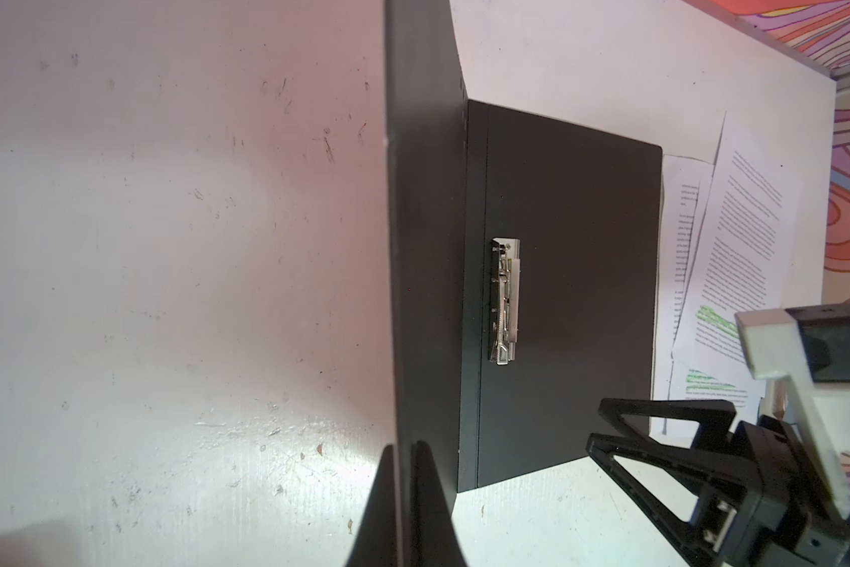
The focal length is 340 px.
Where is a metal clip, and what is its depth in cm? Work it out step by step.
Pixel: (504, 300)
Edges: (502, 365), (505, 238)
Apparent size = sqrt((505 - 502)^2 + (365 - 238)^2) = 127 px
Real size: about 10.3 cm
Distance = focal length * real size / apparent size = 340 * 10.3 / 127 = 27.6 cm
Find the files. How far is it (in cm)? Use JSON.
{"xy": [742, 229], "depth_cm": 44.6}
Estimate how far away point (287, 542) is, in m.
0.235
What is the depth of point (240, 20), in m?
0.210
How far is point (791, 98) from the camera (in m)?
0.481
